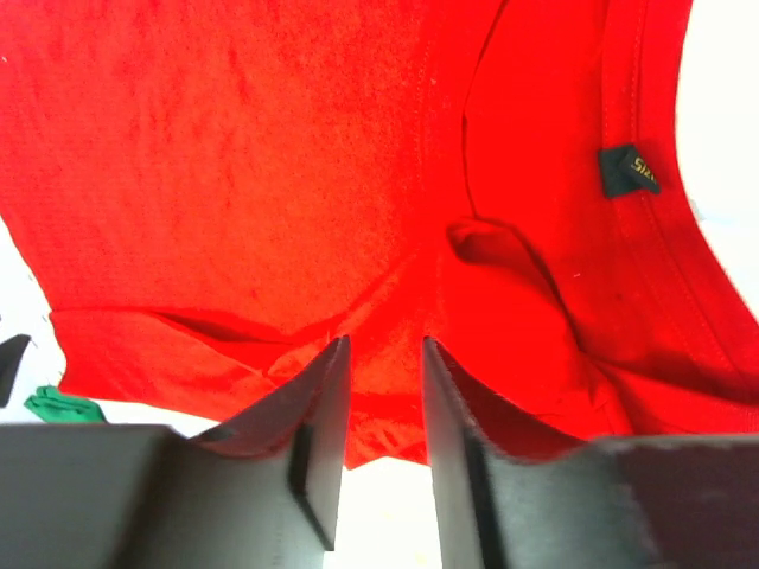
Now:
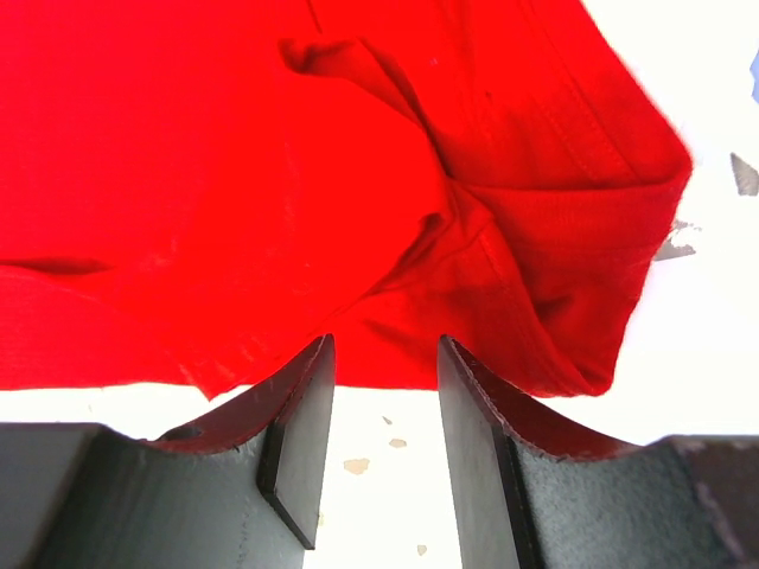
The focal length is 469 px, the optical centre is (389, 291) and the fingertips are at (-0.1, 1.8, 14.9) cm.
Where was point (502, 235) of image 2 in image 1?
[623, 408]
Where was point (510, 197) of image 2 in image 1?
[631, 377]
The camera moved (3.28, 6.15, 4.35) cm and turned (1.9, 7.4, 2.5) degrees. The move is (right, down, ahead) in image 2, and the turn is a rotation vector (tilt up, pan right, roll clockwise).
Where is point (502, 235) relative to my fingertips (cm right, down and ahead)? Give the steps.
Match in image 1: (623, 408)
Lens distortion: small
Corrected for the turn = (623, 408) rotated by (-1.9, -7.4, -2.5) degrees = (558, 409)
Shift in y = 409 − 235 = 174 px
Pixels from centre = 409 − 291 = 118 px
Depth = (focal length × move down − pixels from centre × move ahead) / shift = (469 × 6.15 − 118 × 4.35) / 174 = (2884.35 − 513.3) / 174 = 2371.05 / 174 = 13.6 cm
Right of the camera = (x − centre x) × depth / focal length = (502 − 389) × 13.6 / 469 = 3.3 cm
Down from the camera = (y − centre y) × depth / focal length = (235 − 291) × 13.6 / 469 = -1.6 cm
From the fingertips = (right, down, depth) − fingertips = (3.3, -1.6, 13.6) − (-0.1, 1.8, 14.9) = (3.4, -3.4, -1.3) cm
Between the fingers? no
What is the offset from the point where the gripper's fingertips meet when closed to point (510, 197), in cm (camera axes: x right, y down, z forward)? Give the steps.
Match in image 1: (631, 377)
Lens distortion: small
Corrected for the turn = (631, 377) rotated by (-1.9, -7.4, -2.5) degrees = (564, 379)
Shift in y = 379 − 197 = 182 px
Pixels from centre = 379 − 291 = 88 px
Depth = (focal length × move down − pixels from centre × move ahead) / shift = (469 × 6.15 − 88 × 4.35) / 182 = (2884.35 − 382.8) / 182 = 2501.55 / 182 = 13.7 cm
Right of the camera = (x − centre x) × depth / focal length = (510 − 389) × 13.7 / 469 = 3.5 cm
Down from the camera = (y − centre y) × depth / focal length = (197 − 291) × 13.7 / 469 = -2.7 cm
From the fingertips = (right, down, depth) − fingertips = (3.5, -2.7, 13.7) − (-0.1, 1.8, 14.9) = (3.6, -4.5, -1.2) cm
Between the fingers? no
